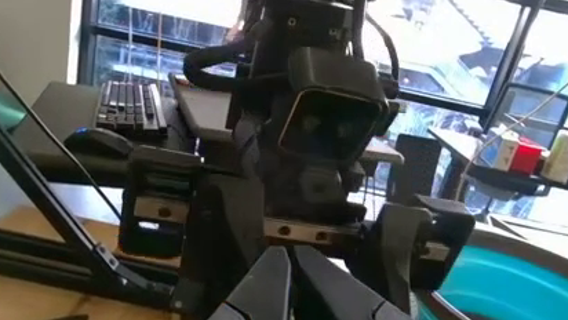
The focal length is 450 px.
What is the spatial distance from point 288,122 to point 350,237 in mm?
68

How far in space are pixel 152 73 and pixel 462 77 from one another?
2.359 m

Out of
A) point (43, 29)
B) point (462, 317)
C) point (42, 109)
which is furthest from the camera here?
point (43, 29)

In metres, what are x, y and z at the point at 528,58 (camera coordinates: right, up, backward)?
(1.763, 0.728, -3.399)

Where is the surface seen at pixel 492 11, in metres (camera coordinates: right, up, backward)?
(1.486, 1.056, -3.362)

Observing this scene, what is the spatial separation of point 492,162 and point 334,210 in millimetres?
2056

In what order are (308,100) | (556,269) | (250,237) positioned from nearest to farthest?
(250,237) → (308,100) → (556,269)

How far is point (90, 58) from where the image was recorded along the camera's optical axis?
3.424 m

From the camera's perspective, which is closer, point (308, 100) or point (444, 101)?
point (308, 100)

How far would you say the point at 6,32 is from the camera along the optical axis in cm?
308.3

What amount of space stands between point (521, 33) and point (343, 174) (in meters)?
3.645

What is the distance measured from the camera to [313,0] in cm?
26.4

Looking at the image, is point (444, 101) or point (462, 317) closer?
point (462, 317)

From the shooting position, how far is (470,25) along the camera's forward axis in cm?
339.1

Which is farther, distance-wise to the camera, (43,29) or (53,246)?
(43,29)

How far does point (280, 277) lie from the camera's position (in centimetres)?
8.3

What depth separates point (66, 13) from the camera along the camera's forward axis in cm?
306.8

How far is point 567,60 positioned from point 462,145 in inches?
64.35

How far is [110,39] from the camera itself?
3.396m

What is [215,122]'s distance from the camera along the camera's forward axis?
0.862 m

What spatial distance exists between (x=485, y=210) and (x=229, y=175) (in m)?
3.615

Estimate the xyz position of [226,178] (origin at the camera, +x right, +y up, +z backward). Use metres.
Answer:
(-0.027, -0.009, -0.204)

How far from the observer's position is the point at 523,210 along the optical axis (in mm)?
3503
